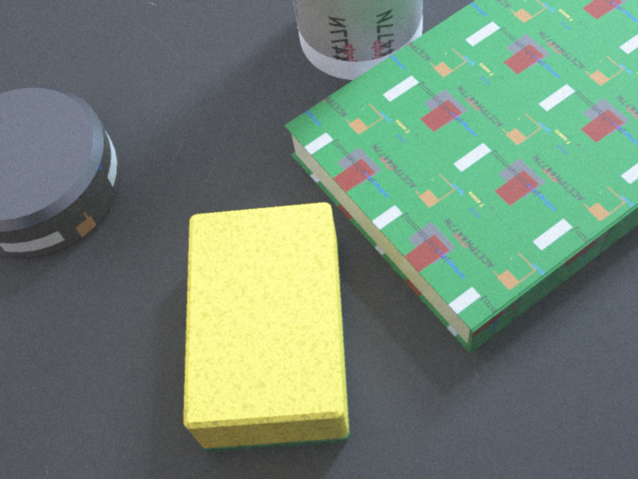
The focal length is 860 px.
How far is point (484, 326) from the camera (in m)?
0.365
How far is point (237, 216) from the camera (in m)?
0.382
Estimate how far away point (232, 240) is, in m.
0.377
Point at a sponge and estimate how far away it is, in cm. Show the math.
Pixel: (265, 330)
Opposite edges: (252, 209), (268, 447)
Apparent size = √((268 - 252)² + (447 - 209)²) = 239 px
True size ≈ 10.3 cm
Distance from the camera = focal length × true size / apparent size = 860 × 10.3 / 239 = 37.1 cm
